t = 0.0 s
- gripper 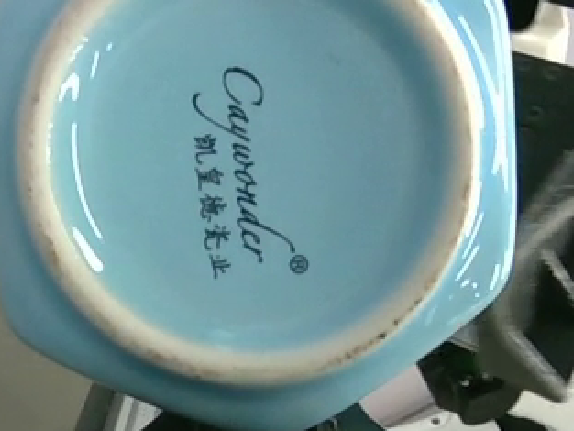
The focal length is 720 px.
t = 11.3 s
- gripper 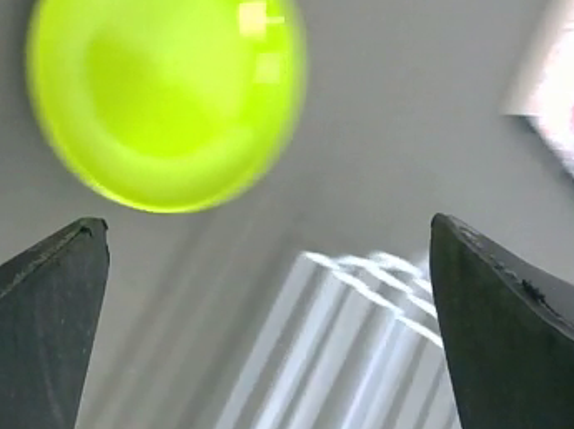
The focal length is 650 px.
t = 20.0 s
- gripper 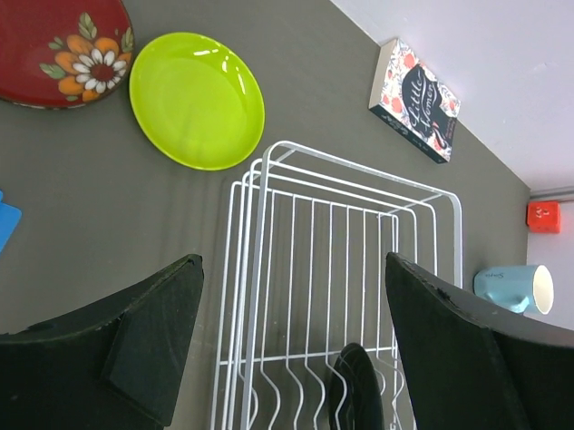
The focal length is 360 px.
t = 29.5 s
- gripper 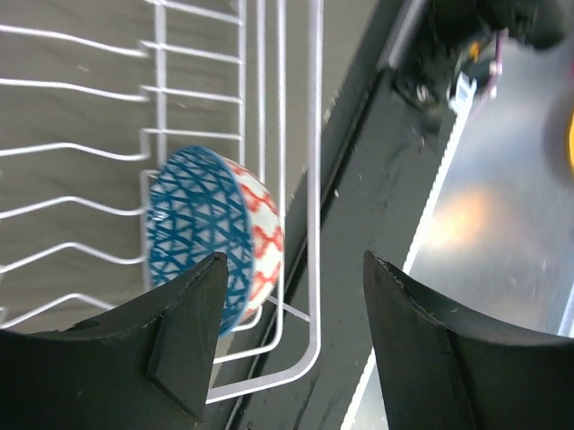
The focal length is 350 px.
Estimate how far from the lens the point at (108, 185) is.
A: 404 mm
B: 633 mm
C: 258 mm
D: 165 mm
C
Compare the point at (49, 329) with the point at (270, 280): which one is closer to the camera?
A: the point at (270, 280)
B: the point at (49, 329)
A
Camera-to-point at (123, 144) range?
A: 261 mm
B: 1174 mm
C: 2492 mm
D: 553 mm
A
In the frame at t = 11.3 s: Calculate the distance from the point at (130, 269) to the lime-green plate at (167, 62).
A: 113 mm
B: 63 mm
A
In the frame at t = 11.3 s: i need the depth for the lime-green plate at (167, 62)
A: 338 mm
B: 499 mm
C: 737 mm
A
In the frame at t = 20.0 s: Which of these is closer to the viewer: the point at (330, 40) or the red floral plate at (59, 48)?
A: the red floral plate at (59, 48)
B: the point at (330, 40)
A
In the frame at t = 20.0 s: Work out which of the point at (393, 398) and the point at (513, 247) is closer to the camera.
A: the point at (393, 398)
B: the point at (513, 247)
A
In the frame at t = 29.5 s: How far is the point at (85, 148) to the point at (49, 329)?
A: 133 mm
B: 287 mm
A
